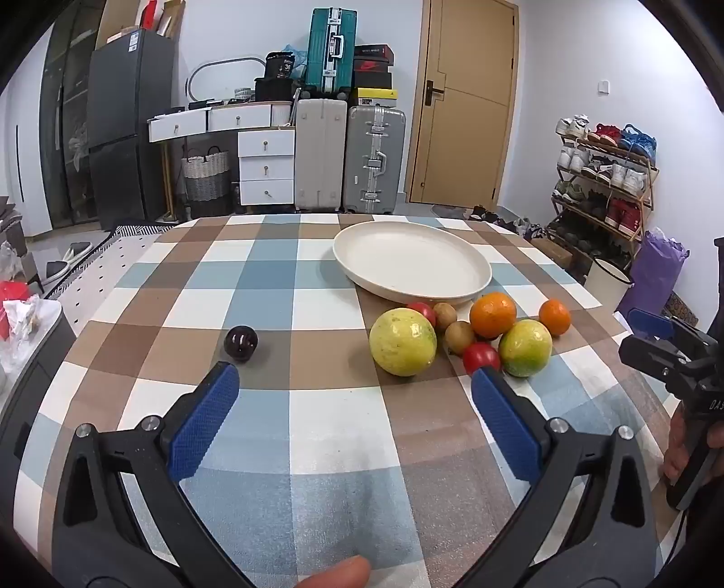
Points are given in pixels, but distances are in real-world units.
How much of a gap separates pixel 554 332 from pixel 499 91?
123.57 inches

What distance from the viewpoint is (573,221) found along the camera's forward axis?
5.305 feet

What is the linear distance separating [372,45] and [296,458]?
2641mm

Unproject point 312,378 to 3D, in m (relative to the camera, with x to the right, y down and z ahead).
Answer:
(-0.037, 0.083, 0.235)

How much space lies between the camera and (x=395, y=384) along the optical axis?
0.778ft

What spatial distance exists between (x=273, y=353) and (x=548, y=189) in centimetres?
285.3

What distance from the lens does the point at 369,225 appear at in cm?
47.6

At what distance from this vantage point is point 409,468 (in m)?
0.167

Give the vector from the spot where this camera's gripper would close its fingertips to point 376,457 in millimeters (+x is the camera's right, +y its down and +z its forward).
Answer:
(16, 92, 44)

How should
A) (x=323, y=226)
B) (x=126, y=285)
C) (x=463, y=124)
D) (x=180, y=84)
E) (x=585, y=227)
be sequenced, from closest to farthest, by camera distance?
(x=126, y=285)
(x=323, y=226)
(x=585, y=227)
(x=180, y=84)
(x=463, y=124)

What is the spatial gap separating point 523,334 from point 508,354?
0.079 feet

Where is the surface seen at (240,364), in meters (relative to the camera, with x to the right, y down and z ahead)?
(-0.106, 0.075, 0.237)

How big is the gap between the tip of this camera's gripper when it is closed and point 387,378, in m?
0.126

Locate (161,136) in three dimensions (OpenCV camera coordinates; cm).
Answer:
(-146.5, -112.5, 151.6)

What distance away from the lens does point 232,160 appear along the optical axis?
1.962 metres

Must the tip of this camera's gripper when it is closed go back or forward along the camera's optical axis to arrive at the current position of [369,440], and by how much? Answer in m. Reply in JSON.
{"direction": "forward", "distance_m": 0.057}

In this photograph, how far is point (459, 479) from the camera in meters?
0.157

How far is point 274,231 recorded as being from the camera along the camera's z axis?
0.503 m

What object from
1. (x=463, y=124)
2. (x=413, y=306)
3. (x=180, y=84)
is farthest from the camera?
(x=463, y=124)

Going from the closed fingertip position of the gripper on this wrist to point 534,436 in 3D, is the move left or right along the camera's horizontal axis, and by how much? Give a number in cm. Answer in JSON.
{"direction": "right", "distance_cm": 5.1}

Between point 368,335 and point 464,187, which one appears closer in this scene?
point 368,335

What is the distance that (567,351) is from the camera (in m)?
0.274

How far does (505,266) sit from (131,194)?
2493 millimetres

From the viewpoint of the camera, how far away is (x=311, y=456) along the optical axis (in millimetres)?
172

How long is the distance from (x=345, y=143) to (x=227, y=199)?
1.043 metres

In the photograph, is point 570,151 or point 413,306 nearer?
point 413,306

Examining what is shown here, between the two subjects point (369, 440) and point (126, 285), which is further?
point (126, 285)
